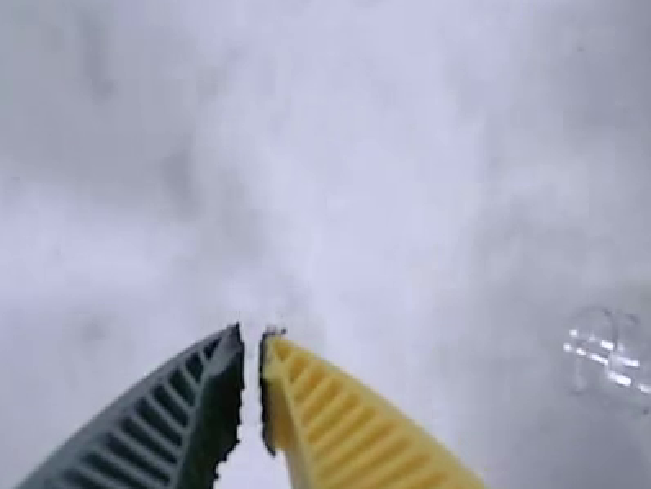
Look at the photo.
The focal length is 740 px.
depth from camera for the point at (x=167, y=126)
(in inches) 6.0
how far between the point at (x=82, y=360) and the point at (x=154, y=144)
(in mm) 54
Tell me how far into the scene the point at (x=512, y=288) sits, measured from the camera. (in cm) 16.8
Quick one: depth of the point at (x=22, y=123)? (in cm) 15.2
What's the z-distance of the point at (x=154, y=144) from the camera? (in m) 0.153
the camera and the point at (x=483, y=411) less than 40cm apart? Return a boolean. true
